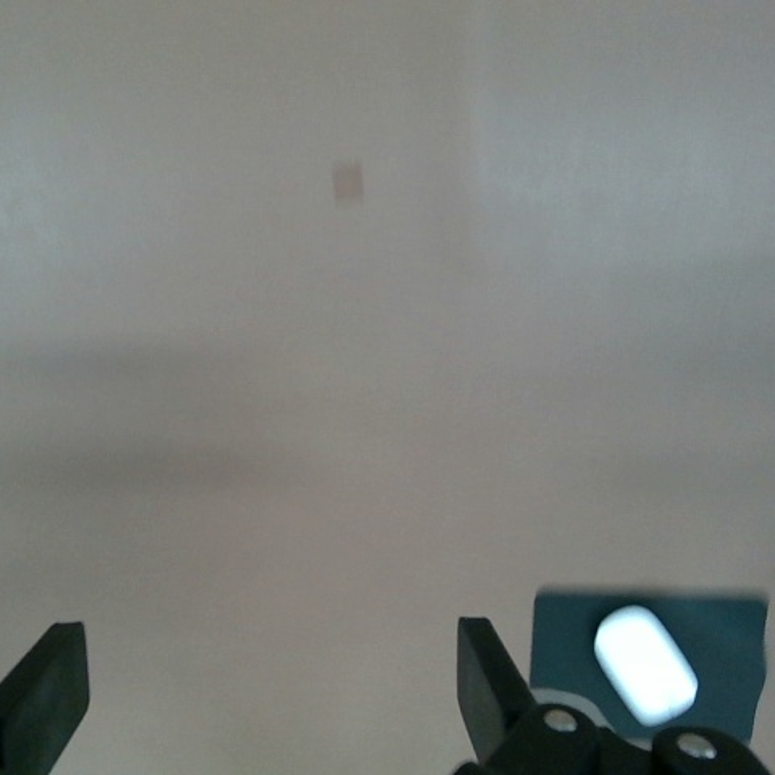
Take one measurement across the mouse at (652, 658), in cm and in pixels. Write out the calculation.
Real span ≈ 6.5 cm
Edges: (614, 686), (674, 643)
Apparent span = sqrt((674 - 614)^2 + (686 - 643)^2) = 74 px
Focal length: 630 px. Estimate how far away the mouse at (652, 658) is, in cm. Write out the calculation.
Distance from the camera = focal length * real span / apparent span = 630 * 6.5 / 74 = 55.3 cm
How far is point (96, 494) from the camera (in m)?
0.577
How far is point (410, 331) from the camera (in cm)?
52.7
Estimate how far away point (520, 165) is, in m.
0.494
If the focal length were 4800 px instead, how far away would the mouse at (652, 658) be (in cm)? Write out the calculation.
Distance from the camera = focal length * real span / apparent span = 4800 * 6.5 / 74 = 421.6 cm
